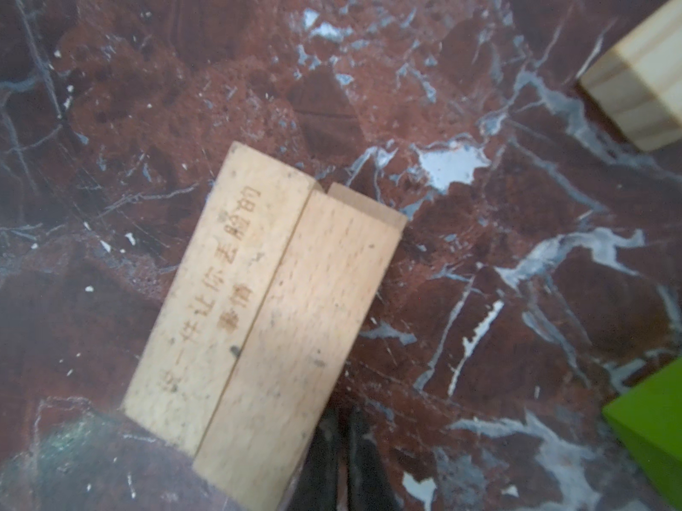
- Next: depth of the spot at column 458, row 115 minus depth of the spot at column 249, row 273. A rough figure will do.
- The spot at column 458, row 115 is 23 mm farther back.
- How much is the distance from the spot at column 249, row 273 to the spot at column 301, row 219? A rough figure will do.
- Roughly 19 mm in a straight line.
- Next, the distance between the spot at column 458, row 115 and the spot at column 362, row 359. A rough figure will do.
- Straight line: 84 mm.
- Estimate depth: the spot at column 258, row 219. A rough figure will do.
- Estimated at 75 mm.
